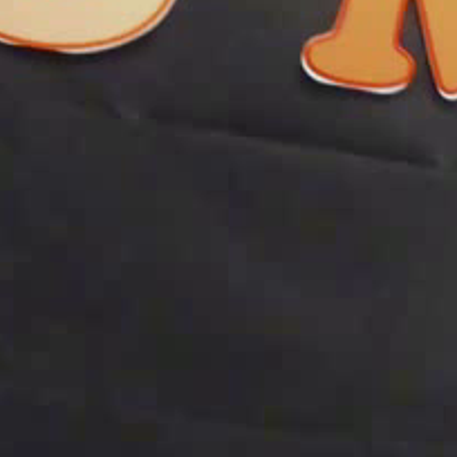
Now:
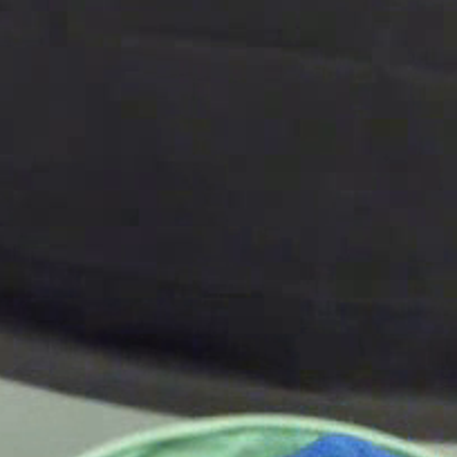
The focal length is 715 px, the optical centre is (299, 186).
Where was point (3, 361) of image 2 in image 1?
out of view
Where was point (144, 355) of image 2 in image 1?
out of view
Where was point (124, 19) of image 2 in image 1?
[154, 390]
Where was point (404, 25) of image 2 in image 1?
[389, 399]
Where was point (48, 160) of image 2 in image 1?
out of view
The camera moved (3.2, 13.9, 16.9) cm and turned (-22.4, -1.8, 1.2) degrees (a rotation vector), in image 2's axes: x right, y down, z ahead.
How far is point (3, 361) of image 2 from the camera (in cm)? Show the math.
In image 1: out of view, so can't triangulate
Estimated depth ≈ 91.4 cm
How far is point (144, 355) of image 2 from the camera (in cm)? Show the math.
In image 1: out of view, so can't triangulate
Estimated depth ≈ 95.4 cm
